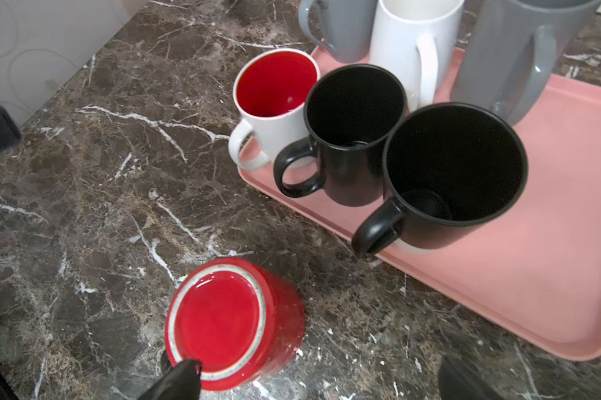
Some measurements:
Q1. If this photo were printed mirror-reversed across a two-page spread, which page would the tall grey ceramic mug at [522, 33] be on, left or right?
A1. Left

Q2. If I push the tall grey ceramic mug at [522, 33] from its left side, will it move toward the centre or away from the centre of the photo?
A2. Away from the centre

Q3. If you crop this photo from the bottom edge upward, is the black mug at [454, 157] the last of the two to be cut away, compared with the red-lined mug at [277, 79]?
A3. No

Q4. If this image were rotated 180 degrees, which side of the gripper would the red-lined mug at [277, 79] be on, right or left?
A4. Right

